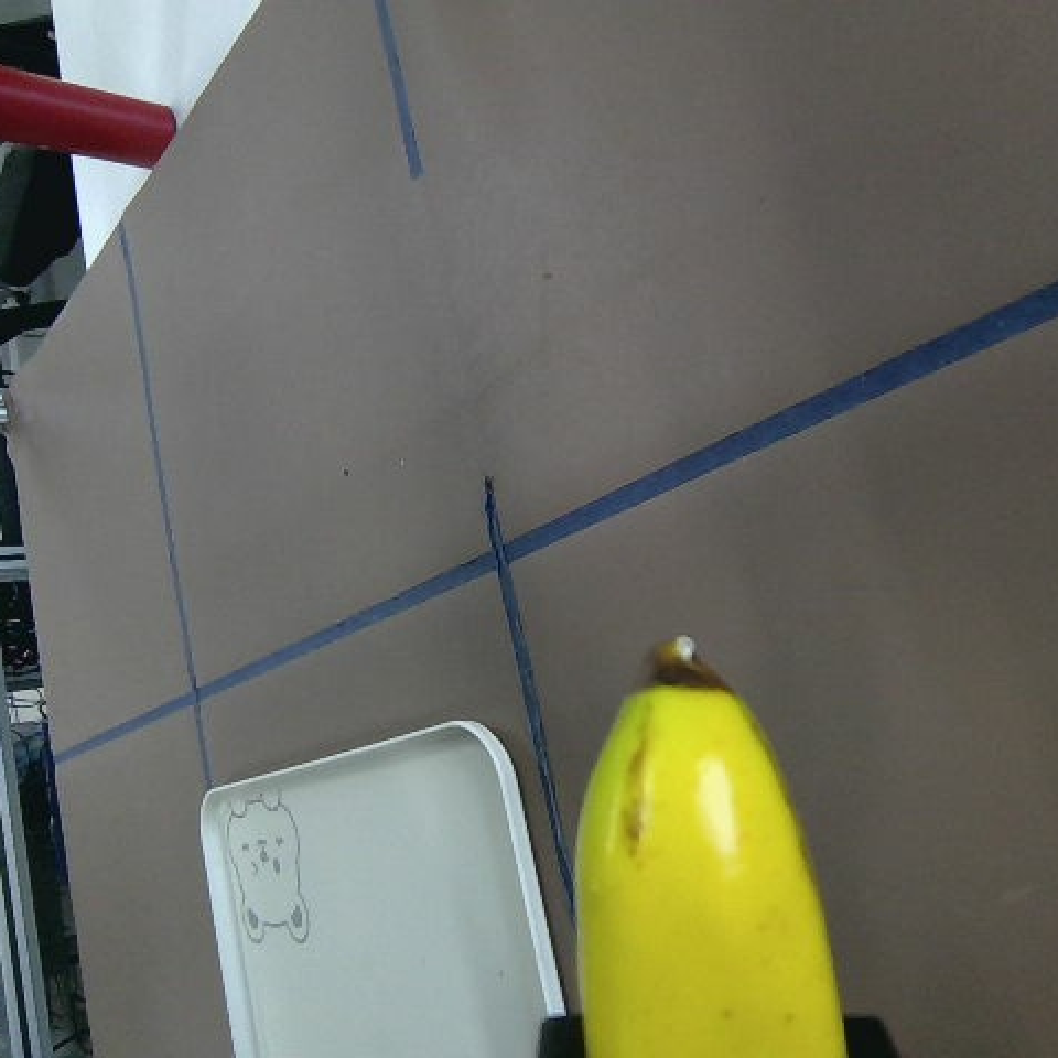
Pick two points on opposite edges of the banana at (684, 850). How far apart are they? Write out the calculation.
True size ≈ 3.1 cm
Edge pixels: (578, 854), (802, 846)
Apparent size = √((802 - 578)² + (854 - 846)²) = 224 px
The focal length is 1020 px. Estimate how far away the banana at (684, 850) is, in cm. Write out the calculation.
Depth = focal length · true size / apparent size = 1020 · 3.1 / 224 = 14.1 cm
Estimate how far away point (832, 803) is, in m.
0.36
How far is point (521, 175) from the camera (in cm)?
47.1
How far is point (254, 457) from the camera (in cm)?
68.6
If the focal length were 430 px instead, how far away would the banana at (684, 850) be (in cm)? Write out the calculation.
Depth = focal length · true size / apparent size = 430 · 3.1 / 224 = 6.0 cm
